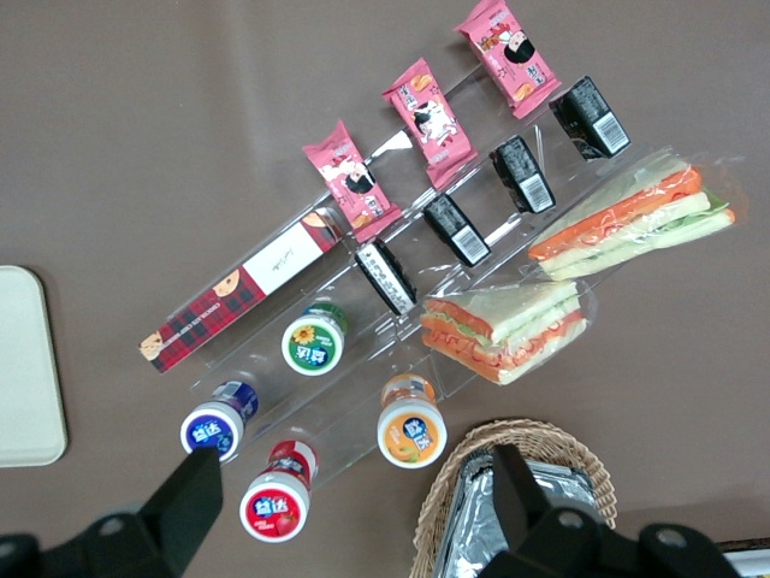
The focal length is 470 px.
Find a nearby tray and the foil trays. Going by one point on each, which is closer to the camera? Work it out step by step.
Nearby tray: at (28, 367), depth ≈ 59.4 cm
Foil trays: at (474, 520), depth ≈ 51.3 cm
Depths: 51.3 < 59.4
Closer: foil trays
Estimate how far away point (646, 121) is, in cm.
54.9
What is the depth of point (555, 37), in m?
0.535
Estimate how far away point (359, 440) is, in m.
0.603
